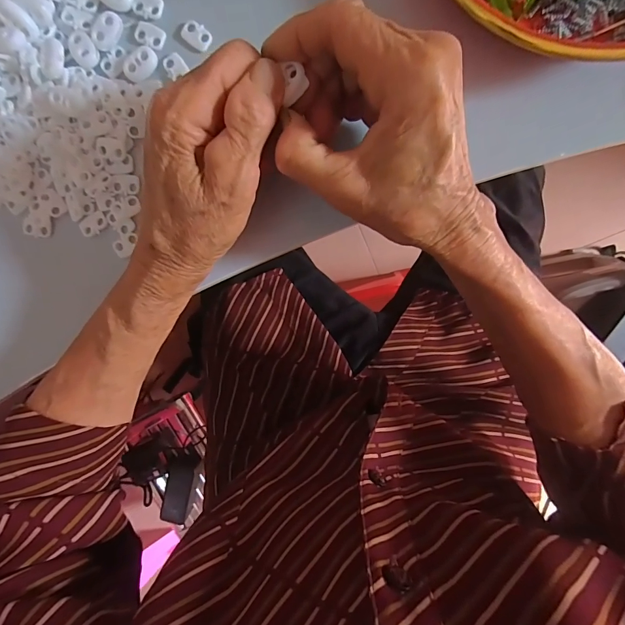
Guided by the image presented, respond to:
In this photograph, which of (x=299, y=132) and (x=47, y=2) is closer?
(x=299, y=132)

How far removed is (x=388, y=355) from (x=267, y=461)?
0.536 ft

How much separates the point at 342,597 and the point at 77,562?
15.8cm

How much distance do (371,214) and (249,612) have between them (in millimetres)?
204

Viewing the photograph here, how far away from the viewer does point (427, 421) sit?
1.026 ft

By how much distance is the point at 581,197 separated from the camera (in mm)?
917

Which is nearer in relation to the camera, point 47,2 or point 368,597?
point 368,597

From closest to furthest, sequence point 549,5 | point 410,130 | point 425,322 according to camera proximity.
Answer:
point 410,130, point 549,5, point 425,322

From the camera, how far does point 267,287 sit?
1.386 feet

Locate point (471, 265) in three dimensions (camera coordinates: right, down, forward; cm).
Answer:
(8.2, -2.4, 19.1)

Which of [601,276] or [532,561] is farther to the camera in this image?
[601,276]

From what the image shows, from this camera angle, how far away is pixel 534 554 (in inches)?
7.17

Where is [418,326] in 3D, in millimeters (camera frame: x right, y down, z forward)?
(114, 15, 399)

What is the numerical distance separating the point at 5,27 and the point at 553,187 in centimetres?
107.7

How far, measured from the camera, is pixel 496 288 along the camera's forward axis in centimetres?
19.7

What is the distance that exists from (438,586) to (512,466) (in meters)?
0.206

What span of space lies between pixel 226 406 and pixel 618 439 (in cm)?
32.0

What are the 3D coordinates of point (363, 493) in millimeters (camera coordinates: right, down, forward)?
(33, 115, 235)

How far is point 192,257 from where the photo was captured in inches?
7.30

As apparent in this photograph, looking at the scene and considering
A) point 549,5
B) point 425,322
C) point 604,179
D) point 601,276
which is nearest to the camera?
point 549,5

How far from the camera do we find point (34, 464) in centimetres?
22.3

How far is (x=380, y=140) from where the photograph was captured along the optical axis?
16.0cm

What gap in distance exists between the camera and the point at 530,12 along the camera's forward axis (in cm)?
20.3
